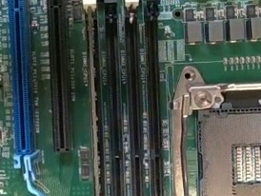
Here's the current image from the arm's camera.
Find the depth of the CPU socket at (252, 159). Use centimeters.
21
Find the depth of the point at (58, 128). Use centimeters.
20
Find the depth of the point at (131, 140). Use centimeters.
20
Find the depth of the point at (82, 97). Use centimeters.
20
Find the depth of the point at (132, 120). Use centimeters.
20
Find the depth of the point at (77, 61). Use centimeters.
20
